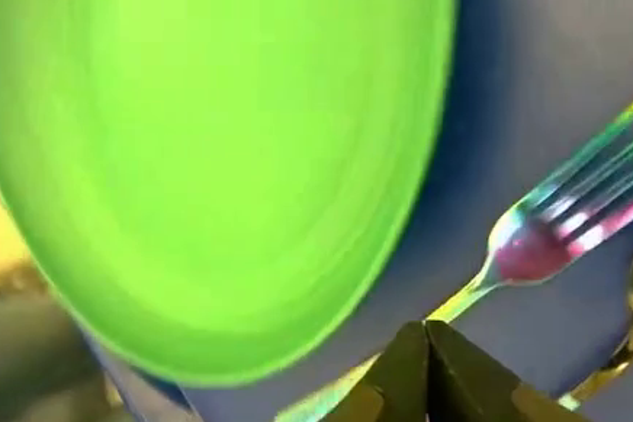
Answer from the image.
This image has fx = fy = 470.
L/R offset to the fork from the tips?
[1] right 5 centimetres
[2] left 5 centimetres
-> [1]
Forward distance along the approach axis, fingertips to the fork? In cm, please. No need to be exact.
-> 4 centimetres.
